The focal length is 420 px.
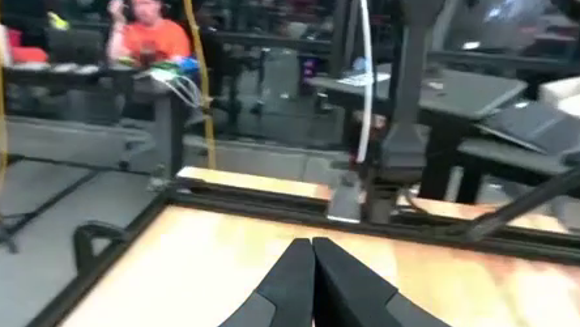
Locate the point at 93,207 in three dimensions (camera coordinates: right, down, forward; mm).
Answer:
(-1210, 269, 2530)

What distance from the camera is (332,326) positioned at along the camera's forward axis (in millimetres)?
80

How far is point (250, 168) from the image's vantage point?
3138 mm

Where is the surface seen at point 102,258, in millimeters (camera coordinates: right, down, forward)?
(-253, 128, 553)

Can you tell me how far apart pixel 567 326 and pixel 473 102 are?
0.672 metres

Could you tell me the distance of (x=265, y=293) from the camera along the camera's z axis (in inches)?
2.85

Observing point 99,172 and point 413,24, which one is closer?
point 413,24

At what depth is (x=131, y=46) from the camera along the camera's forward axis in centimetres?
245.2

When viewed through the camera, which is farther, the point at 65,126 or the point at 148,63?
the point at 65,126

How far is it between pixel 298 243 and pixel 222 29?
359.7 cm

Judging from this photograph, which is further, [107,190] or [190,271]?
[107,190]

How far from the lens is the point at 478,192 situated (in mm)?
1030

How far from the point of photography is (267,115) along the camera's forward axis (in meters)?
3.614

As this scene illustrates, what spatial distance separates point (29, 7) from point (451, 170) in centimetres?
368.0

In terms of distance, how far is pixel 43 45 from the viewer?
8.039 feet

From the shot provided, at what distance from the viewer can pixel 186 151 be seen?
272.6 cm

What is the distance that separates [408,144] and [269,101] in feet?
9.853

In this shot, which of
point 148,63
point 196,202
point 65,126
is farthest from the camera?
point 65,126

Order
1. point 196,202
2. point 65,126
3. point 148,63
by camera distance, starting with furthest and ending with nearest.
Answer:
point 65,126 > point 148,63 > point 196,202

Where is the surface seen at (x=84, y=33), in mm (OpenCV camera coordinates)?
(-1140, -719, 2305)

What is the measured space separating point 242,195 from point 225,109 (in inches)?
114.58

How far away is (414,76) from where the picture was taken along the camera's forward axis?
62.2cm

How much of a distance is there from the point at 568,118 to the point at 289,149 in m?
2.505
